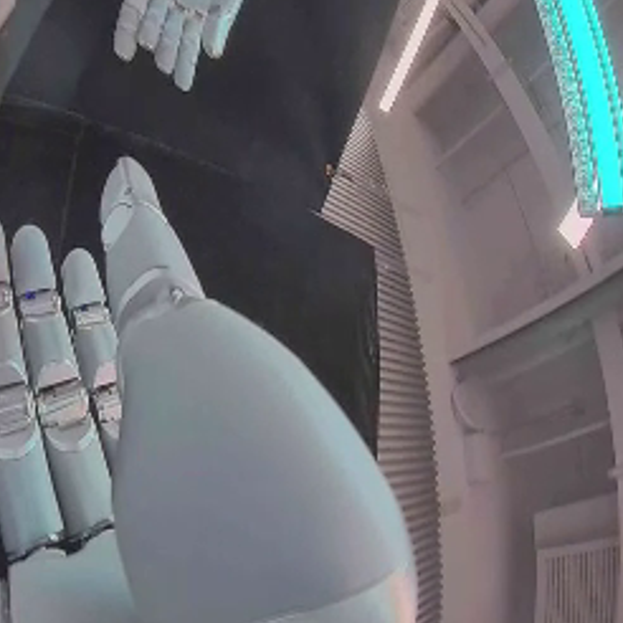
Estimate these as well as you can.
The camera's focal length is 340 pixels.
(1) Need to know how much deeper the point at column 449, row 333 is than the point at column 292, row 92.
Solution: 2.9 ft
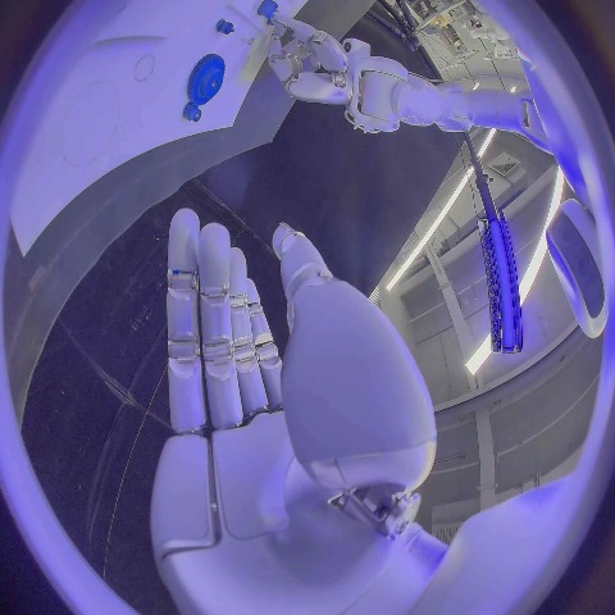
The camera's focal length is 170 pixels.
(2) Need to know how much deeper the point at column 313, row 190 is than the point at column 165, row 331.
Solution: 0.9 ft
